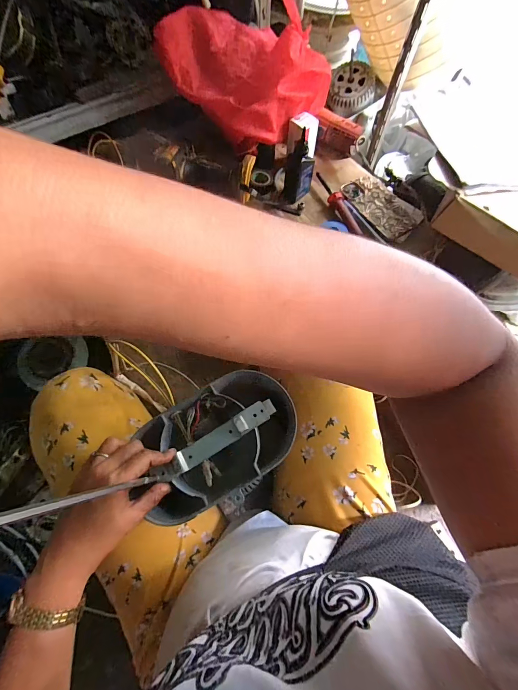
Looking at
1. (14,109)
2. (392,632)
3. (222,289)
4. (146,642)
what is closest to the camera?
(222,289)

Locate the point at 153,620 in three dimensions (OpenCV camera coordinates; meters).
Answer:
(-0.127, 0.330, 0.380)

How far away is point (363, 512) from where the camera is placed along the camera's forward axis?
406 millimetres

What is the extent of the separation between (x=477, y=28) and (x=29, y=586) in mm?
1176

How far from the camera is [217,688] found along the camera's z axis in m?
0.194

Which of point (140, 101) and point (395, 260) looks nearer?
point (395, 260)

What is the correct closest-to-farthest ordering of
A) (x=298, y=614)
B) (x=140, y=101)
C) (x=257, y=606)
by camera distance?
(x=298, y=614)
(x=257, y=606)
(x=140, y=101)

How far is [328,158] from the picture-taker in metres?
0.733

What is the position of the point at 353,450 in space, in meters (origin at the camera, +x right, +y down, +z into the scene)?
(0.122, 0.136, 0.408)

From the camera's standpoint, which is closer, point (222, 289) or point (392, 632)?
point (222, 289)

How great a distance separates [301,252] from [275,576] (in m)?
0.353

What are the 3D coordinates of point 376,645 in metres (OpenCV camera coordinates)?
(0.070, 0.178, 0.188)

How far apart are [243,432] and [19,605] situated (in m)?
0.249

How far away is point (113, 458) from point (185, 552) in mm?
167

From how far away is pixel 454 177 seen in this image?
0.518 m

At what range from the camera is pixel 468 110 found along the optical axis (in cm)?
76.2

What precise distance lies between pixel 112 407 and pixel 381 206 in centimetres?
61.8

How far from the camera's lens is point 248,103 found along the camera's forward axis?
549 millimetres

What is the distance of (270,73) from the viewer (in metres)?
0.543

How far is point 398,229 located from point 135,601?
0.717 m

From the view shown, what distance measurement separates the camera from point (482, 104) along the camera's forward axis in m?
0.739

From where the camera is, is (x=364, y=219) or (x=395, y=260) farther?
(x=364, y=219)

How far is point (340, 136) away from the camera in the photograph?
0.698 meters
